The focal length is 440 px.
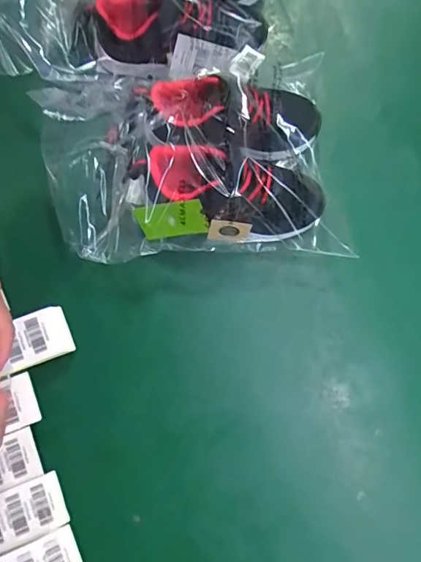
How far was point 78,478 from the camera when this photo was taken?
0.45 metres

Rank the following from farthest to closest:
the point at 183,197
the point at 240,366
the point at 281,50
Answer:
the point at 281,50, the point at 240,366, the point at 183,197

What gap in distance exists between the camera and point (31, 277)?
0.50 metres

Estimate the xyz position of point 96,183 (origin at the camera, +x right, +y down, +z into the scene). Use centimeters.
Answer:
(-12.4, -10.5, 47.1)

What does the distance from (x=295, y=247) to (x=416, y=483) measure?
0.29 meters

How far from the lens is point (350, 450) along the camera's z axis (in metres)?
0.48

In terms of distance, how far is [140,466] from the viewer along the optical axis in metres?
0.47

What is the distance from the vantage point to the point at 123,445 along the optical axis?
47.1cm

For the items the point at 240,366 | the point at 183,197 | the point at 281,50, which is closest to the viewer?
the point at 183,197

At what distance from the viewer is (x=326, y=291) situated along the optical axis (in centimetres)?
51.5

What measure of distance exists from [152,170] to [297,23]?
275 millimetres

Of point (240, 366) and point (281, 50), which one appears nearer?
point (240, 366)

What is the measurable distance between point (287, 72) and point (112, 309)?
0.35 meters

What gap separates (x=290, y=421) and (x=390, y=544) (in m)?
0.16

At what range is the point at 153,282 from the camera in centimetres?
50.3

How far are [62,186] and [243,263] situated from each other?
0.719ft

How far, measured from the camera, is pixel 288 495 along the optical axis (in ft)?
1.53

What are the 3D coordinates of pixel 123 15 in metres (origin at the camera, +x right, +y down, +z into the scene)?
(-0.095, -0.291, 0.479)

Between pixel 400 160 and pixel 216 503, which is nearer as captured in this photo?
pixel 216 503

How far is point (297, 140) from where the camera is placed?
0.49 m

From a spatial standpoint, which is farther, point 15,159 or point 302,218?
point 15,159

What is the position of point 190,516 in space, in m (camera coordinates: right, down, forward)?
(-0.021, 0.249, 0.460)

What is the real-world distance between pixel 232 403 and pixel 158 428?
0.09 meters
